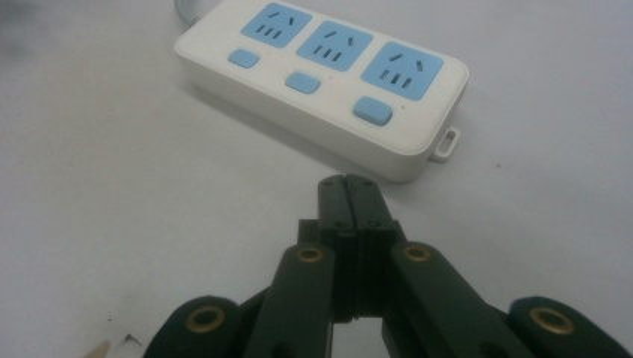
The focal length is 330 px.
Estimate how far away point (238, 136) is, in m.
0.20
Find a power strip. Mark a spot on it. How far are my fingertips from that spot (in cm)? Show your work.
Where the fingertips would meet: at (341, 197), depth ≈ 11.2 cm
Power strip: at (359, 90), depth ≈ 16.8 cm
Forward = object depth − fingertip depth = 16.8 − 11.2 = 5.6 cm
Right of the fingertips ≈ 1.3 cm
Down from the fingertips ≈ -5.2 cm
Distance = √(forward² + right² + down²) = √(5.6² + 1.3² + (-5.2)²) = 7.8 cm
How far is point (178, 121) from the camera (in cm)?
20.7
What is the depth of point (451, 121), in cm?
18.6
